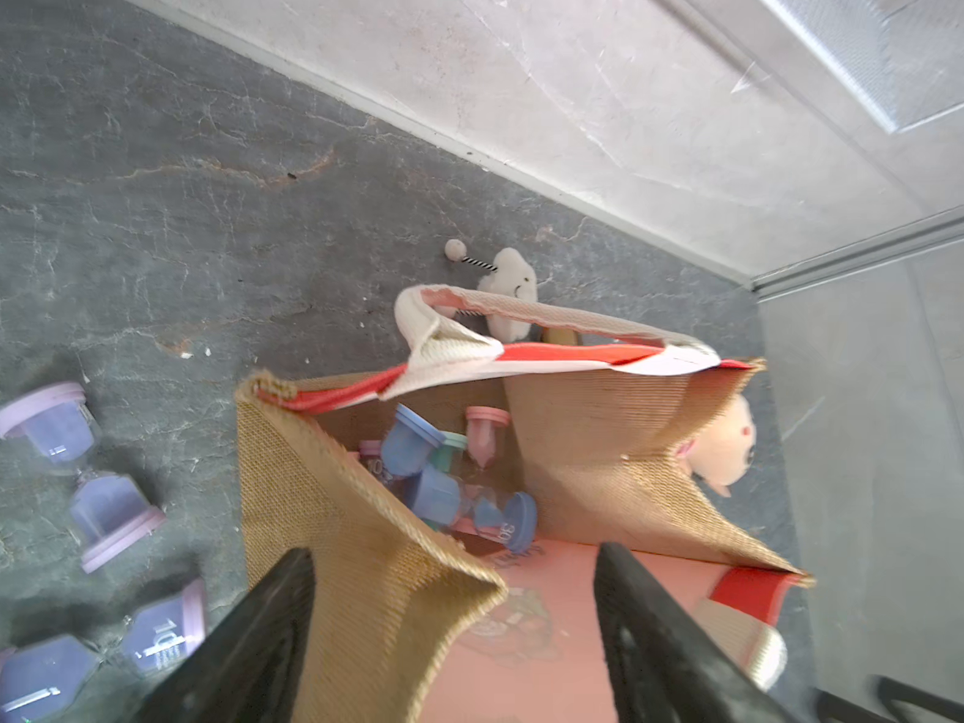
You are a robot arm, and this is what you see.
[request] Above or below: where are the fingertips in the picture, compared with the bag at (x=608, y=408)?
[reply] below
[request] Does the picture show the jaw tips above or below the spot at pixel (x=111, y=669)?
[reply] above
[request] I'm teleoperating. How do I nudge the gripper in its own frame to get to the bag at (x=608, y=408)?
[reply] right 9.8 centimetres / down 6.6 centimetres / forward 15.2 centimetres
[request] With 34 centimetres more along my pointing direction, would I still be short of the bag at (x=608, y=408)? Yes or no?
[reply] no
